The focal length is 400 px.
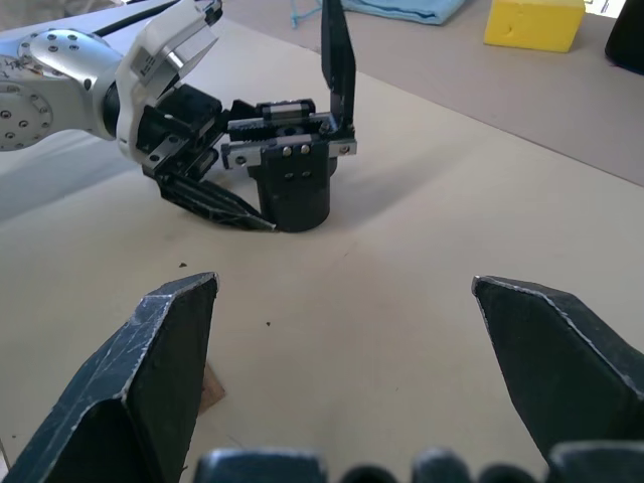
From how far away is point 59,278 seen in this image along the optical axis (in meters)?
0.24

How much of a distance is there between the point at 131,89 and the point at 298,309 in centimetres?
15.7

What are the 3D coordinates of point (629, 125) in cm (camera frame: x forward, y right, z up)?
(31.7, 25.3, 9.2)

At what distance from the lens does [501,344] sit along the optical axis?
9.3 cm

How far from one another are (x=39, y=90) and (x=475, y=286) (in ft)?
0.92

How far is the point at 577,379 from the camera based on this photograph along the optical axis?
6.7 cm

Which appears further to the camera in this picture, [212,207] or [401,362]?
[212,207]

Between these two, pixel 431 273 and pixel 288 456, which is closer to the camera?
pixel 288 456

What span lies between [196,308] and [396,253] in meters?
0.17

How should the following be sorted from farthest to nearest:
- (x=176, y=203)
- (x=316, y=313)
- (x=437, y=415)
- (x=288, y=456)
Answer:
(x=176, y=203) → (x=316, y=313) → (x=437, y=415) → (x=288, y=456)

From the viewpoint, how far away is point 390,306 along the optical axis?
21.0 centimetres

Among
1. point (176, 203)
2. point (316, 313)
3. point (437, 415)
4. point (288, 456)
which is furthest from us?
point (176, 203)

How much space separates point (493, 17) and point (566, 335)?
45.7 cm

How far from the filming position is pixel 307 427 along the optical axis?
0.17 meters

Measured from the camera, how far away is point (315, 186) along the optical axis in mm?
235

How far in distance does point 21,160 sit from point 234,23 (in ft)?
1.11

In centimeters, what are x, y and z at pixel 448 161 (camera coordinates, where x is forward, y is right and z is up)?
(29.7, 9.6, 5.8)

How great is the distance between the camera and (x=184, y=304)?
0.08 metres

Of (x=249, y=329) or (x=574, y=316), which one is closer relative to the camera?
(x=574, y=316)

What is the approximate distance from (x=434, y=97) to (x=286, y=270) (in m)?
0.24

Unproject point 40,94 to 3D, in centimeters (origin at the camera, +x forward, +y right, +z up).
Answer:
(24.5, -17.9, 9.1)

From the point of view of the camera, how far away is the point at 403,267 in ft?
0.75

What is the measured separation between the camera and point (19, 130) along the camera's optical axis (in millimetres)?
249
